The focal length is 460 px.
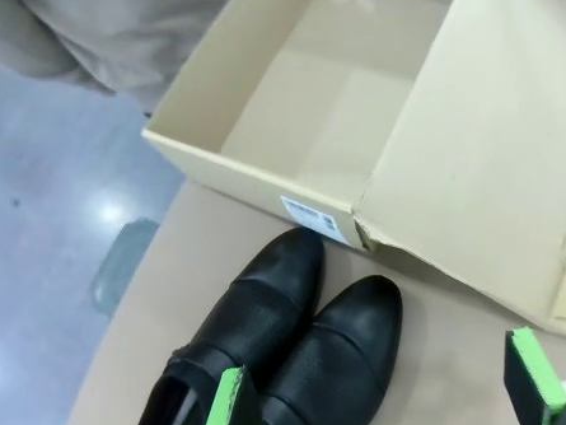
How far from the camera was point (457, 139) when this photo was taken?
1.097 feet

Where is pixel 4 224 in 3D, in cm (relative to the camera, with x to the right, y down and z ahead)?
(-134.1, 3.9, 194.9)

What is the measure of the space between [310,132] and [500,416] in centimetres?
34.3

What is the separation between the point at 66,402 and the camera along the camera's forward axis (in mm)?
1520

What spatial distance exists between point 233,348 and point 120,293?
815mm

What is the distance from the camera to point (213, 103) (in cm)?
48.1

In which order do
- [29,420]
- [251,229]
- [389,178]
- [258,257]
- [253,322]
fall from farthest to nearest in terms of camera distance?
[29,420], [251,229], [258,257], [253,322], [389,178]

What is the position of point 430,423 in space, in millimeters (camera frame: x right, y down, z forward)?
(130, 185, 365)

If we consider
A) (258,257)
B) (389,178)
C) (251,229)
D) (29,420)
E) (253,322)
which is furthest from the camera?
(29,420)

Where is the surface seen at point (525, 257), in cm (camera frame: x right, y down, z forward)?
(20.1, 3.5, 34.6)

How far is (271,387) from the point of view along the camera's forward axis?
1.137 feet

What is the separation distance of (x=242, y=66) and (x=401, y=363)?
35.1cm

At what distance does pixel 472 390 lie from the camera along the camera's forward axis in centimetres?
36.4

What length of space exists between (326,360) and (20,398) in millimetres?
1796

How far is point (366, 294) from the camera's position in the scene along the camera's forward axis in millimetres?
390

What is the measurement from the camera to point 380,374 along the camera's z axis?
36.5 centimetres

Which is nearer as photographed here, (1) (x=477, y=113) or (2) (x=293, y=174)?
(1) (x=477, y=113)

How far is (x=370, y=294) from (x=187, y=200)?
0.237m

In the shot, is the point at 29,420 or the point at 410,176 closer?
the point at 410,176

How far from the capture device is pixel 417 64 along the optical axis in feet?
1.602

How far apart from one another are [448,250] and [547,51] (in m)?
0.240

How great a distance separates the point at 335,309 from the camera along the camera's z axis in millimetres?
391

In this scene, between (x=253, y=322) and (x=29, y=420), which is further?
(x=29, y=420)
